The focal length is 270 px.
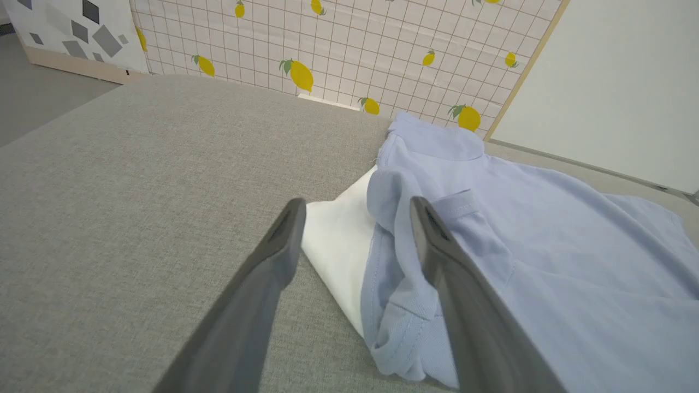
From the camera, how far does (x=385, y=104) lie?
906 mm

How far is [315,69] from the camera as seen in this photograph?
0.861m

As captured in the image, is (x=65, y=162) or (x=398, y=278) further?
(x=65, y=162)

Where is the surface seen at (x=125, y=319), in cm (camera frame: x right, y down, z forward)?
(-13.8, 8.2, 15.8)

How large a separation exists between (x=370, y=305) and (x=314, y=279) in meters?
0.044

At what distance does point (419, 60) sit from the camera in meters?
0.803

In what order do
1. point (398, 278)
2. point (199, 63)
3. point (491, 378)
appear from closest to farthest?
1. point (491, 378)
2. point (398, 278)
3. point (199, 63)

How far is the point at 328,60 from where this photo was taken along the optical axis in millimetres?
838

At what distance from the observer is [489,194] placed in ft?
1.004

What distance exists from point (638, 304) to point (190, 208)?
0.411 meters

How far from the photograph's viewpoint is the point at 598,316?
21.4 cm

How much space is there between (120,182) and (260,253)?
22.9 cm

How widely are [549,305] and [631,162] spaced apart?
1391 mm

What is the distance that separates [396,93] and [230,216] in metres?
0.779

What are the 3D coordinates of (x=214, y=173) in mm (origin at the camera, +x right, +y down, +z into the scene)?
(-128, -13, 252)

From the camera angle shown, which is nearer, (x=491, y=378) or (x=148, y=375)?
(x=491, y=378)

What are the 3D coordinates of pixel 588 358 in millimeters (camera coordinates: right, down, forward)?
(180, 129, 189)

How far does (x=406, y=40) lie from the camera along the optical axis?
0.774 meters

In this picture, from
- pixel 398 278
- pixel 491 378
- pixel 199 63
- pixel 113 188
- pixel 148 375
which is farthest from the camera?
pixel 199 63

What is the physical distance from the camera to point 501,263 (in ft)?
0.708

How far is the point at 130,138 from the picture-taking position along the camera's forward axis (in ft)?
0.895

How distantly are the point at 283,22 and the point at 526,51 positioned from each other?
712 millimetres

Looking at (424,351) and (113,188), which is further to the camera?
(113,188)
